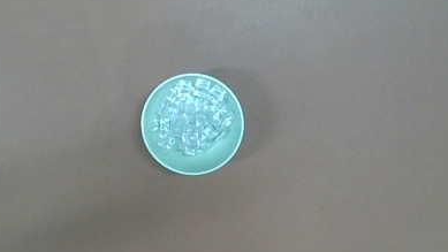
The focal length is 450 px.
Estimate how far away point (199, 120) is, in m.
0.61
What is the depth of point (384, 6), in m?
0.60
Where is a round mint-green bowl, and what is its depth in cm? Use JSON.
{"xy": [210, 160], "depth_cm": 59.9}
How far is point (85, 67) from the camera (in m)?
0.63
